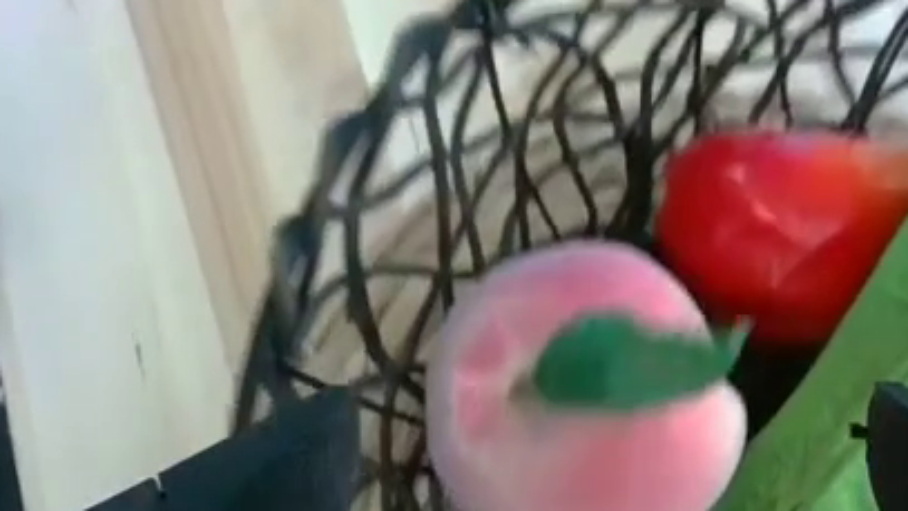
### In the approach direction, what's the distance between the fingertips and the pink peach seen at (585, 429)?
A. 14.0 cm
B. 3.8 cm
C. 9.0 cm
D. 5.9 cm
B

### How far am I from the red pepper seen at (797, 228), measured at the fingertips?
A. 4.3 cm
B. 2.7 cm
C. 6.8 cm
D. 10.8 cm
D

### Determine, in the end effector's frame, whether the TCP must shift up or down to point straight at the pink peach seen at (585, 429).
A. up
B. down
B

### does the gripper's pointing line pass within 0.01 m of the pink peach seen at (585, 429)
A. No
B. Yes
A

